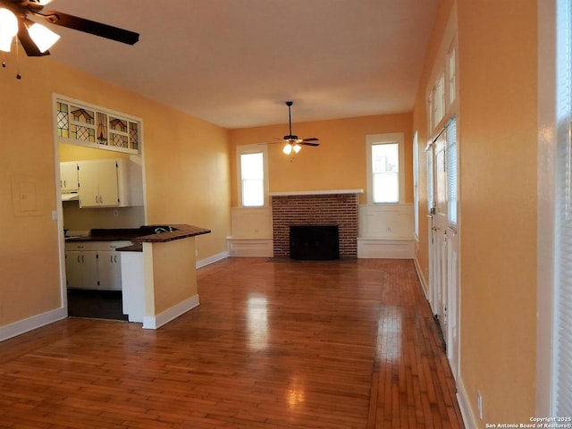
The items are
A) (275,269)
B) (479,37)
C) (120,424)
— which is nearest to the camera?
(479,37)

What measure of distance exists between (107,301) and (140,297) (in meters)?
1.43

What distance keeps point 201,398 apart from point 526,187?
7.56 ft

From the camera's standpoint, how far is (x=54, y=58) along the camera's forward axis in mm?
4227

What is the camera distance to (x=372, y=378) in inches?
103

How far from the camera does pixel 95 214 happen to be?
6.02m

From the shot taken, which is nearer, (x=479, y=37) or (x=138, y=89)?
(x=479, y=37)

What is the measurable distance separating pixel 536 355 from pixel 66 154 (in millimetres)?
6760

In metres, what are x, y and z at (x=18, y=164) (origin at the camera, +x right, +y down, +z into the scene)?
(-2.92, -0.55, 3.84)

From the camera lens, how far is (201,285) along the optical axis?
5754mm

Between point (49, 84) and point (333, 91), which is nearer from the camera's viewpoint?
point (49, 84)

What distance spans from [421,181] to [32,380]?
15.9ft

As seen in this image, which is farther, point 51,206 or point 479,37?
point 51,206

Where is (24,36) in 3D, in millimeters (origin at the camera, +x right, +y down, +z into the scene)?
(-1581, -1078, 2133)

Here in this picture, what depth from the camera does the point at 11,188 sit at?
376 centimetres

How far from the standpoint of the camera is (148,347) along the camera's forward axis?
3316 mm

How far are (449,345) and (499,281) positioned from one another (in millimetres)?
1647

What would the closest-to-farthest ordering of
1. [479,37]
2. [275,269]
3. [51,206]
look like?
[479,37], [51,206], [275,269]

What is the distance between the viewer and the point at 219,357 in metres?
3.04

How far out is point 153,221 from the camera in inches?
234

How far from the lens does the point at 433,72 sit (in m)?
3.67

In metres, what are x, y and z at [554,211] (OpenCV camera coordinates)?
(0.70, -0.01, 0.93)

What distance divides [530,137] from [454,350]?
2030 mm
